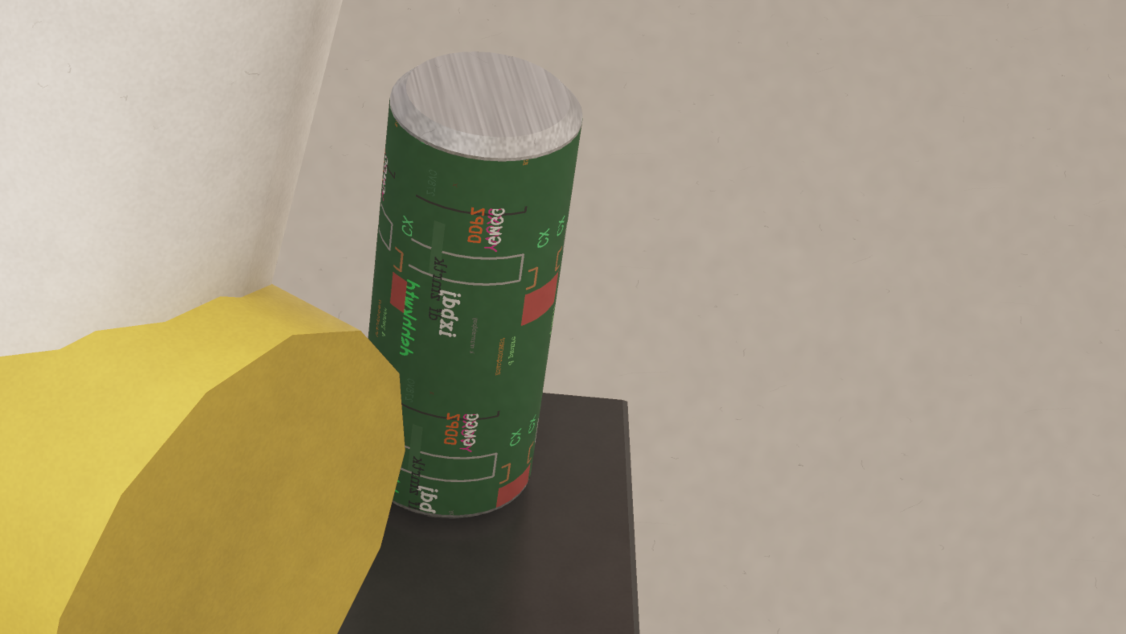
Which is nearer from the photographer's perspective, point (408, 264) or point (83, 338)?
point (83, 338)

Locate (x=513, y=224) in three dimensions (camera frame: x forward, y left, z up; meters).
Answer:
(0.637, 0.013, 0.025)

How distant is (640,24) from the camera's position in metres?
2.599

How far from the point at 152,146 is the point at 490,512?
1.083 ft

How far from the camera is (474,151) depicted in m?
0.622

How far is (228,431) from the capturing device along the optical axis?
0.403 metres

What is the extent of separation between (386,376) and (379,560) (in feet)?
0.808

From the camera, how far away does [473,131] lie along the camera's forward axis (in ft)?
2.047

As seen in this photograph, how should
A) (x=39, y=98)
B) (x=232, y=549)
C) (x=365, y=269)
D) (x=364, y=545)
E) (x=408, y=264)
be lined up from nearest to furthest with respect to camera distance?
(x=39, y=98) < (x=232, y=549) < (x=364, y=545) < (x=408, y=264) < (x=365, y=269)

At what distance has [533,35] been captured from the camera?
8.364 ft

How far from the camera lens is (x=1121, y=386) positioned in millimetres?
2151

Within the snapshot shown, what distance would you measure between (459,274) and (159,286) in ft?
0.803

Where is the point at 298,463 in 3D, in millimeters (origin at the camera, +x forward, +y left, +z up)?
(430, 48, -27)

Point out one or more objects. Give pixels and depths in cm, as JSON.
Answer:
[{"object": "can", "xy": [471, 270], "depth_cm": 64.3}]

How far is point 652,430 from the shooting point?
6.612 feet

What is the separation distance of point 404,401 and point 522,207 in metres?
0.075

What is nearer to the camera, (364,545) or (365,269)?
(364,545)

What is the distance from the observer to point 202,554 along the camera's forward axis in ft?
1.358
